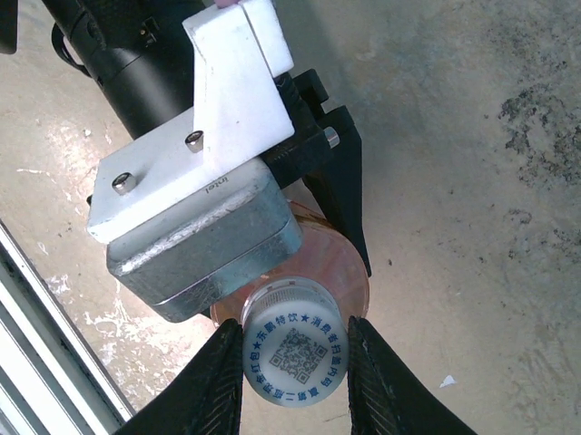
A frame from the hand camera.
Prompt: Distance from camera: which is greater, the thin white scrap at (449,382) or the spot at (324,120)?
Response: the thin white scrap at (449,382)

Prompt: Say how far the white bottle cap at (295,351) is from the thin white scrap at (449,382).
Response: 10.5 in

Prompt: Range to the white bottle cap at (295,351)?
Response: 3.7 in

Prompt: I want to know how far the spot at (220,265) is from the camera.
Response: 3.2 in

